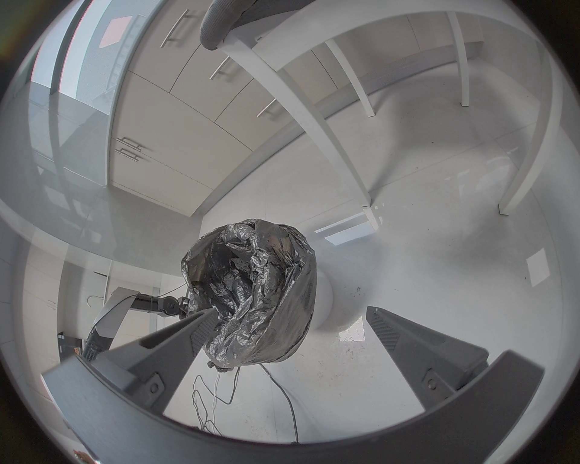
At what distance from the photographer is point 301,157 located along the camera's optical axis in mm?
619

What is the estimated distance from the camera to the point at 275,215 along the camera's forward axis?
23.65 inches

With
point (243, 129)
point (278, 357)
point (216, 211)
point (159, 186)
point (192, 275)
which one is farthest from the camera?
point (216, 211)

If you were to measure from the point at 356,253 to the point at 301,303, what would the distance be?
235mm

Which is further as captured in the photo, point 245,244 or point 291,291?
point 245,244

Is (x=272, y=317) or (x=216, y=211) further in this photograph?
(x=216, y=211)

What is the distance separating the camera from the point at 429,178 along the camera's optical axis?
0.934 feet

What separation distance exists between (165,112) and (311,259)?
0.780 m

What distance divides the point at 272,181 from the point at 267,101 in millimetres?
337

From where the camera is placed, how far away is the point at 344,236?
393mm

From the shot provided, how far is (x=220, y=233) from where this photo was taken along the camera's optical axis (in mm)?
289

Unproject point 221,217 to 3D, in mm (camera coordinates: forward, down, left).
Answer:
(940, -96, 435)

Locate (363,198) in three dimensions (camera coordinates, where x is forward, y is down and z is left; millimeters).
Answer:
(338, -81, -170)

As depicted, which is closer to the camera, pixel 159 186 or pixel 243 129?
pixel 243 129

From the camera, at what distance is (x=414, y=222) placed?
28.9 cm

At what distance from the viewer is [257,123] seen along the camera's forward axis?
1.821 ft

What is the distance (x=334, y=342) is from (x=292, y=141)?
81.1 cm

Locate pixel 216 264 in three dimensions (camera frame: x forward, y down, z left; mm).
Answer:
(310, 67, 157)

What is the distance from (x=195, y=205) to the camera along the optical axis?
990 millimetres

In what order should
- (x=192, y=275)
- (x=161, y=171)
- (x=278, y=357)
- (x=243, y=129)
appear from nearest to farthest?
1. (x=278, y=357)
2. (x=192, y=275)
3. (x=243, y=129)
4. (x=161, y=171)

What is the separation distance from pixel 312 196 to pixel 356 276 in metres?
0.291

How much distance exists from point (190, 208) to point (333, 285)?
3.601 ft

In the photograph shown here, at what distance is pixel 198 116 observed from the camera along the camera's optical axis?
19.05 inches
